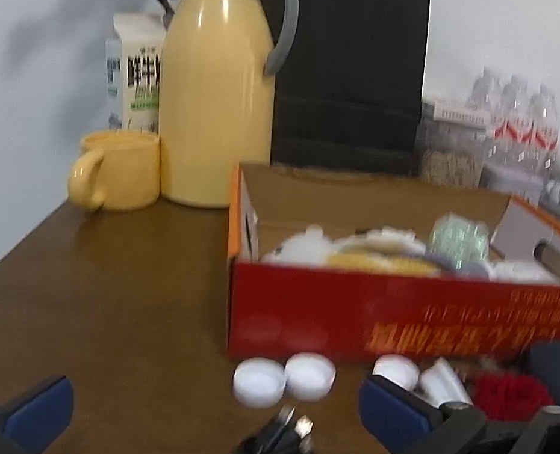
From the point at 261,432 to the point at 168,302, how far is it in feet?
0.514

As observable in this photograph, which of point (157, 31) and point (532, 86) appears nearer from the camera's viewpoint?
point (157, 31)

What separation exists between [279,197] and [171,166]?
14.2 centimetres

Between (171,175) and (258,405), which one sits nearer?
(258,405)

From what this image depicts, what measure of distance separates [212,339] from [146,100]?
386 mm

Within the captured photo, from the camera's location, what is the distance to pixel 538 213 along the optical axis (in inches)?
17.20

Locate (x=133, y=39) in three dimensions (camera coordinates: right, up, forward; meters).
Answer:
(-0.181, 0.248, 0.530)

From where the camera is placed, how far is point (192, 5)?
46.5cm

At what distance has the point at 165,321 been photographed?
1.010 feet

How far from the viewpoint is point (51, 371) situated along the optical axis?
0.240m

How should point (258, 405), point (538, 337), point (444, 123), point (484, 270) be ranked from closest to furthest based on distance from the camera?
1. point (258, 405)
2. point (538, 337)
3. point (484, 270)
4. point (444, 123)

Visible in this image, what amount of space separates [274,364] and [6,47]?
771 mm

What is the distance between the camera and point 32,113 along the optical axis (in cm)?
72.6

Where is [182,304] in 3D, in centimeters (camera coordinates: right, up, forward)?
(-7.4, -5.8, 33.1)

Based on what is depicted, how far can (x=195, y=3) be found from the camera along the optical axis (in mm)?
464

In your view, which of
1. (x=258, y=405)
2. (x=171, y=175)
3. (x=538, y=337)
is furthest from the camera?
(x=171, y=175)

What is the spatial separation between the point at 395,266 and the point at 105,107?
2.053 ft

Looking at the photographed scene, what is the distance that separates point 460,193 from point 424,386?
0.310 metres

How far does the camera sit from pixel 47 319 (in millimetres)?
290

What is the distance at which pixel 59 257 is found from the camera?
38.0 centimetres

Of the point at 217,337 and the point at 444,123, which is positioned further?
the point at 444,123

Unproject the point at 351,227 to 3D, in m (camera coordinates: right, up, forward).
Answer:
(0.078, 0.001, 0.488)

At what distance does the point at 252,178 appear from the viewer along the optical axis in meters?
0.461
